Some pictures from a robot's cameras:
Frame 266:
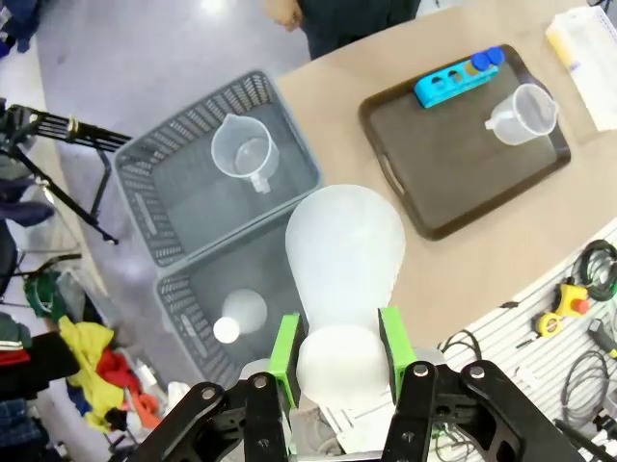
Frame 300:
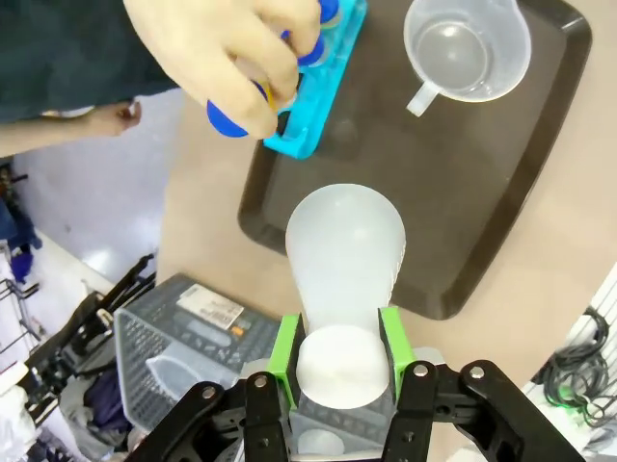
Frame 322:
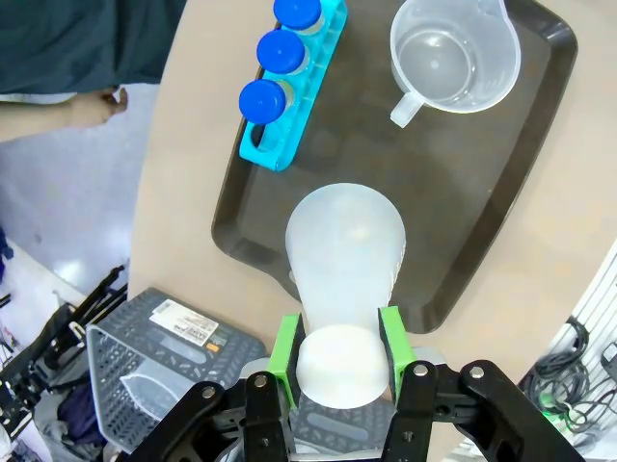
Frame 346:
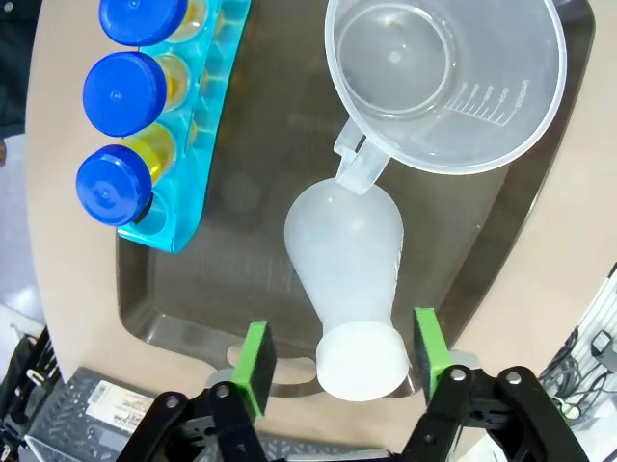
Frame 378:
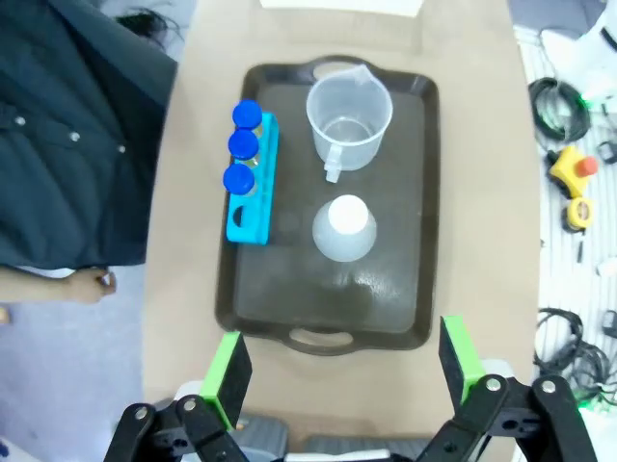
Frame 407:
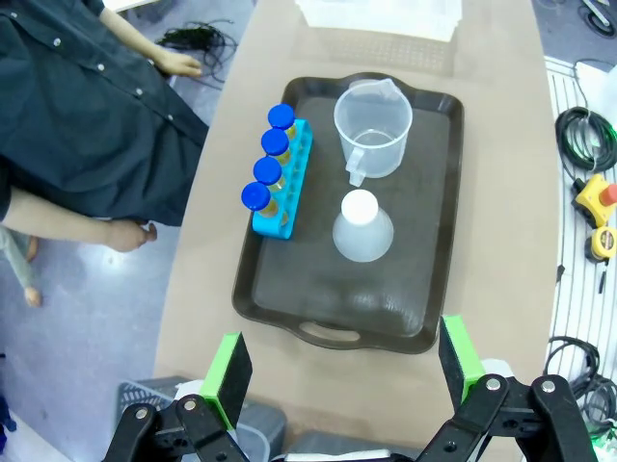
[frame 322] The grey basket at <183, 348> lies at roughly 39.5 cm from the camera.
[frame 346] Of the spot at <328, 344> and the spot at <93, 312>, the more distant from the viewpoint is the spot at <93, 312>.
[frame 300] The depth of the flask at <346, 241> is 19.3 cm.
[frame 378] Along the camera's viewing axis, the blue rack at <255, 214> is 42.6 cm out.
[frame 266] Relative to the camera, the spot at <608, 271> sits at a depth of 71.3 cm.
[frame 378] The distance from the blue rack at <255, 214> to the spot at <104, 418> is 165.7 cm.
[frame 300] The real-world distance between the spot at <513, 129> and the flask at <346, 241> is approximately 25.2 cm.
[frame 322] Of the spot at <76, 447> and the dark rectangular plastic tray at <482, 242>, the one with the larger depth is the spot at <76, 447>.
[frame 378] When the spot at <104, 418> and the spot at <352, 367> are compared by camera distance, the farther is the spot at <104, 418>.
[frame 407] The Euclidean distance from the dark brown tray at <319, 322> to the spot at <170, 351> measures 24.7 cm.
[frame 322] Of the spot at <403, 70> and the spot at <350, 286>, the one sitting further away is the spot at <403, 70>.
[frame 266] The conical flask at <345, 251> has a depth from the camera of 18.4 cm.
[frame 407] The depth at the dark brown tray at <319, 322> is 48.0 cm.
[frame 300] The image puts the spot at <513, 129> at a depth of 31.1 cm.
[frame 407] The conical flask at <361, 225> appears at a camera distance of 36.4 cm.
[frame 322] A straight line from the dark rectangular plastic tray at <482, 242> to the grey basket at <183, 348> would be 36.6 cm long.
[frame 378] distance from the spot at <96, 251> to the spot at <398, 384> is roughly 57.8 cm
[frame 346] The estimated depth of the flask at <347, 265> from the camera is 17.0 cm.
